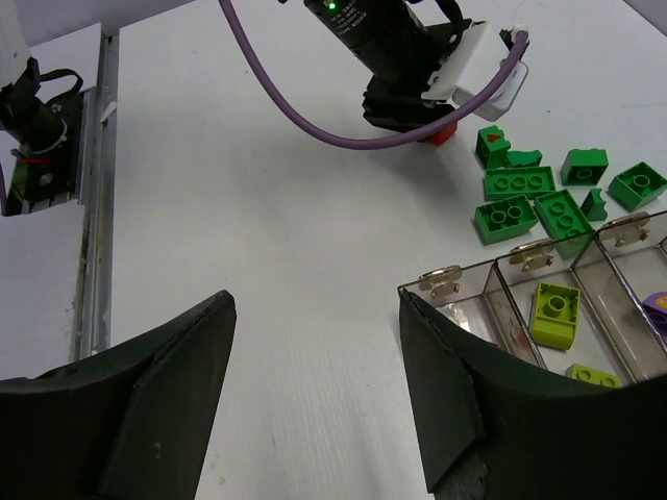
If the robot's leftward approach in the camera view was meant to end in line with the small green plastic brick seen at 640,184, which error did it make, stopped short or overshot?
overshot
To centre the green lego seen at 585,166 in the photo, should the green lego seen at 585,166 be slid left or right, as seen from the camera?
left
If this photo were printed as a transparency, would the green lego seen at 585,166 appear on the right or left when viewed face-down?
left
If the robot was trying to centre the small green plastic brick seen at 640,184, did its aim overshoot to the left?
yes
